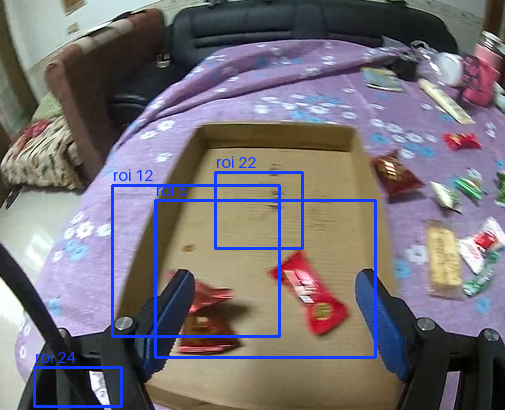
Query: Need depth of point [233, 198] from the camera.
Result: 26.8 centimeters
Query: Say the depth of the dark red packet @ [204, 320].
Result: 16.1 centimeters
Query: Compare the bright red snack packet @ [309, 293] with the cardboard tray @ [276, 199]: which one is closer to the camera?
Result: the bright red snack packet
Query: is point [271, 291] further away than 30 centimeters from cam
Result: no
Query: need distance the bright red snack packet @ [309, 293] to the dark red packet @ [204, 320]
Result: 7.9 centimeters
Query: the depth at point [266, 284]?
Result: 20.2 centimeters
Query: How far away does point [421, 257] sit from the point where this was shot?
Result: 19.8 centimeters
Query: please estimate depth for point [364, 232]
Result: 22.1 centimeters
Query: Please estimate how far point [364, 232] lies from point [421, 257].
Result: 6.5 centimeters
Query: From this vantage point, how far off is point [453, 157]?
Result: 27.7 centimeters
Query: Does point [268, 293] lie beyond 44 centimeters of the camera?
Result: no
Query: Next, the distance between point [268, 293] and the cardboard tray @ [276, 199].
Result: 10.0 centimeters
